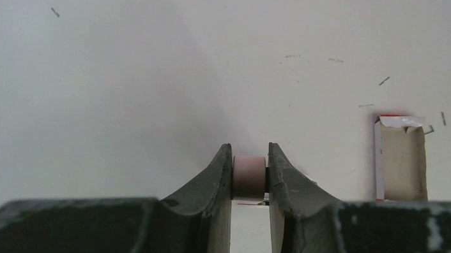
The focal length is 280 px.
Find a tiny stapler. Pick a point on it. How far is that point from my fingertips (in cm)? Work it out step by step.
Where the fingertips would meet: pixel (251, 151), depth: about 14.9 cm
Tiny stapler: pixel (249, 177), depth: about 12.3 cm
Forward = object depth - fingertip depth = 12.3 - 14.9 = -2.6 cm
Right of the fingertips: about 0.0 cm
Down from the fingertips: about 0.9 cm
Total distance = sqrt(forward^2 + right^2 + down^2) = sqrt((-2.6)^2 + 0.0^2 + 0.9^2) = 2.8 cm
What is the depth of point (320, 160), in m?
0.222
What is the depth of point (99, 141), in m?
0.221
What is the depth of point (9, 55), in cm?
23.9
